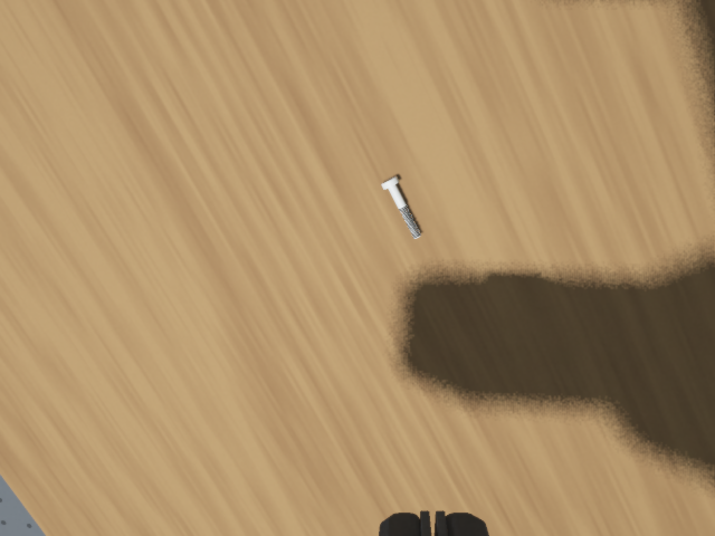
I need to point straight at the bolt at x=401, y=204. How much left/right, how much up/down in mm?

1 millimeter left / 15 millimeters up.

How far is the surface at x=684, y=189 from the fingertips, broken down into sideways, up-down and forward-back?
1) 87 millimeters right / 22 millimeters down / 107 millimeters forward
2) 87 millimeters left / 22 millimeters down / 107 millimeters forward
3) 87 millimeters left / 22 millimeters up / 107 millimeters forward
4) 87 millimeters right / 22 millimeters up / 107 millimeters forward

4

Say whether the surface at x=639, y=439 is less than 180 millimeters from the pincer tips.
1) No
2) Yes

2

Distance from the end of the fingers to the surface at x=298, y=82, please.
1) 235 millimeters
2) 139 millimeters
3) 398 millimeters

2

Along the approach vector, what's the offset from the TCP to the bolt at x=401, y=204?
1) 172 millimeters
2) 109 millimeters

2

